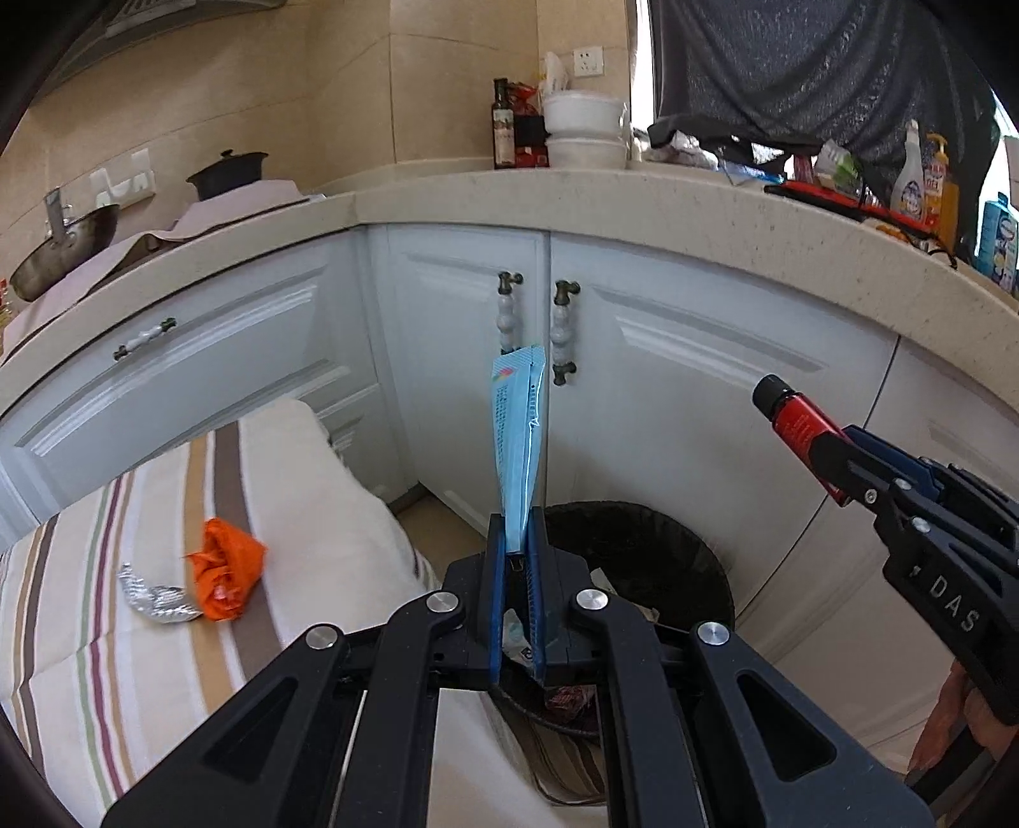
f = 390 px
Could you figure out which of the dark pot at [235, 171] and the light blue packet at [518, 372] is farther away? the dark pot
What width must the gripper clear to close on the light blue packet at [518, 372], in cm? about 1.6 cm
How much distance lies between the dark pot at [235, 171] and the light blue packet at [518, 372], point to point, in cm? about 84.7 cm
